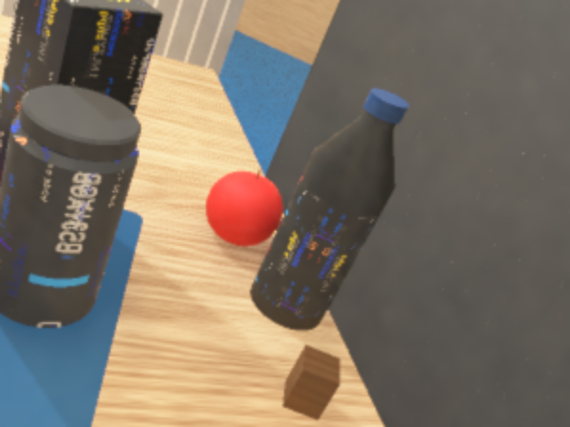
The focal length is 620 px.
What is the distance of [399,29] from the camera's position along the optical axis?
86.6 cm

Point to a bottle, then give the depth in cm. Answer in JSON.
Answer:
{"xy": [330, 218], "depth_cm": 47.6}

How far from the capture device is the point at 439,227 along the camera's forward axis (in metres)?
0.73

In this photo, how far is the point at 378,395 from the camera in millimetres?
774

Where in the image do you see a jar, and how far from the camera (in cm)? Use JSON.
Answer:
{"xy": [60, 204], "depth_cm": 36.2}

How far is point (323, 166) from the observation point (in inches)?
18.52

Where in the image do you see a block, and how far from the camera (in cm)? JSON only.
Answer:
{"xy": [311, 382], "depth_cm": 43.8}

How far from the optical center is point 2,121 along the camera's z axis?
0.46m

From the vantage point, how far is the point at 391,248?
2.622 ft

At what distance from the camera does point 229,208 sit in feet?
1.85
